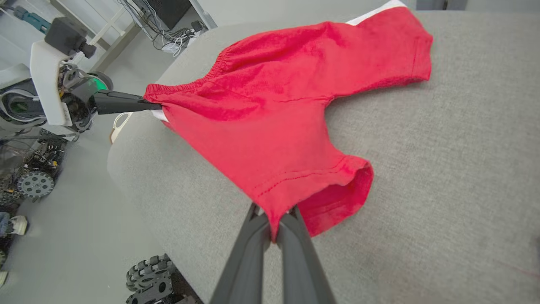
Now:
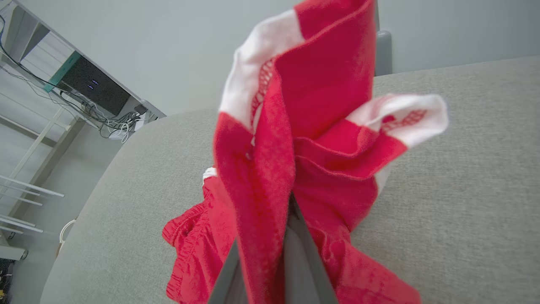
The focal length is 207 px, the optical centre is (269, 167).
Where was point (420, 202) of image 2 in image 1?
[436, 102]
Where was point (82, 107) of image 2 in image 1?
[140, 13]
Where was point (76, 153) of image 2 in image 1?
[128, 60]
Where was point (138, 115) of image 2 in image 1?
[193, 32]
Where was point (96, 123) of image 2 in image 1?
[151, 33]
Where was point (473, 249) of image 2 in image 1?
[459, 127]
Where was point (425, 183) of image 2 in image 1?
[444, 92]
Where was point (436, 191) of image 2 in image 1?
[449, 97]
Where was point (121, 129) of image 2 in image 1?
[175, 42]
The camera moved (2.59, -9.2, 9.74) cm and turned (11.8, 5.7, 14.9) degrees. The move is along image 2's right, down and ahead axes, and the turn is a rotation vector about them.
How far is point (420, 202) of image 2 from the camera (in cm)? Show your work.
In image 1: (436, 102)
Lens distortion: small
Corrected for the turn = (436, 102) rotated by (-11.8, -5.7, -14.9) degrees = (383, 116)
Shift in y = 116 - 202 = -86 px
Pixels from centre = 116 - 167 = -51 px
Depth = (focal length * move down - pixels from centre * move ahead) / shift = (207 * (-9.2) - (-51) * 9.74) / (-86) = (-1904.4 - (-496.74)) / (-86) = -1407.66 / (-86) = 16.4 cm
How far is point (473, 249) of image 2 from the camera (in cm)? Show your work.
In image 1: (459, 127)
Lens distortion: too large to triangulate
Depth ≈ 12.3 cm
